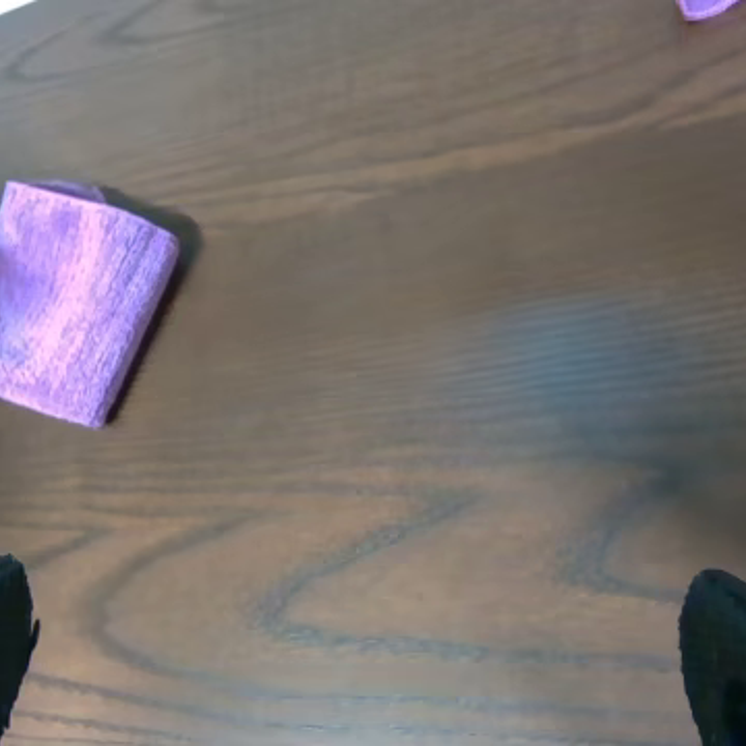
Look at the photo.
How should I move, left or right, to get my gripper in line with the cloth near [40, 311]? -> left
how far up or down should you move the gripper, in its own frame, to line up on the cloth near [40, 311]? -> 6.5 cm down
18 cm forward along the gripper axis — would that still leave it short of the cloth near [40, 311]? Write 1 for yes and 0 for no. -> 1
